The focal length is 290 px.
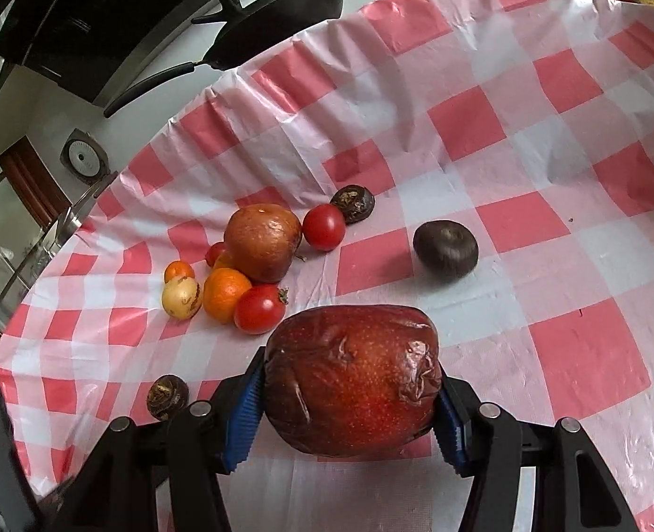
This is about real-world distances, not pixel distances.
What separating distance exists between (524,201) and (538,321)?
106 millimetres

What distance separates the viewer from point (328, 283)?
0.212m

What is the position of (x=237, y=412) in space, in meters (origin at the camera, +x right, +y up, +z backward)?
(-0.026, -0.040, -0.071)

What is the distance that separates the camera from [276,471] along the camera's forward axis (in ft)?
0.401

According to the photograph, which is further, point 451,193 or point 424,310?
point 451,193

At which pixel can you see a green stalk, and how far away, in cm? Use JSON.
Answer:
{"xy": [283, 295], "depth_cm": 20.0}

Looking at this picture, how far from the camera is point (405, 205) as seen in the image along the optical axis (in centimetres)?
23.7

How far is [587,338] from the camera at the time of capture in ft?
0.303

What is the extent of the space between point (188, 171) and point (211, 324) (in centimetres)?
16.6

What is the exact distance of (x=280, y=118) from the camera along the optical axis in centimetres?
22.7

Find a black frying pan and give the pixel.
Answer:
(268, 24)

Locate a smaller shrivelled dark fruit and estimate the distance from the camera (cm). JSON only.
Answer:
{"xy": [353, 203], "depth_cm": 24.5}

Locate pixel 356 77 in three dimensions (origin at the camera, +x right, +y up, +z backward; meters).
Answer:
(0.021, 0.155, -0.202)

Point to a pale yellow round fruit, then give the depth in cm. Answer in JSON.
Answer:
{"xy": [181, 298], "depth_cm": 25.8}

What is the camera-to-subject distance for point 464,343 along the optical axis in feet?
0.424

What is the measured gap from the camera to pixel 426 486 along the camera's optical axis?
89 millimetres

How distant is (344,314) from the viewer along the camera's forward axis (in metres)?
0.088

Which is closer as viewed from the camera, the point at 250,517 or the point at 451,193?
the point at 250,517

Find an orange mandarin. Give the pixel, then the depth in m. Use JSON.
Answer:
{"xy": [224, 293], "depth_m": 0.212}

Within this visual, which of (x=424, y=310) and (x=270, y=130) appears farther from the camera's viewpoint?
(x=270, y=130)

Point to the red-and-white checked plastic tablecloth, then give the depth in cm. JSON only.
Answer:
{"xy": [554, 166], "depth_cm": 16.8}

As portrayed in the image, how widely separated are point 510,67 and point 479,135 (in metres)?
0.073

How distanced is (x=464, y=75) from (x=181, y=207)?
325mm
